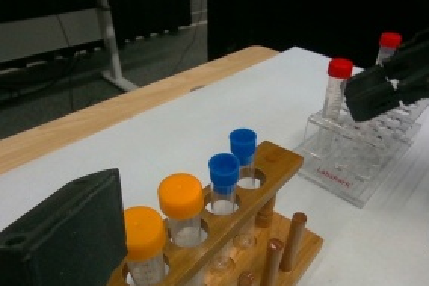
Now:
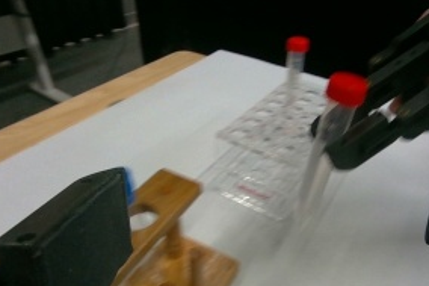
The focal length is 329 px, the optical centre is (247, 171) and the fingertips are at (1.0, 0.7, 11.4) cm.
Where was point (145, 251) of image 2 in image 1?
[251, 214]
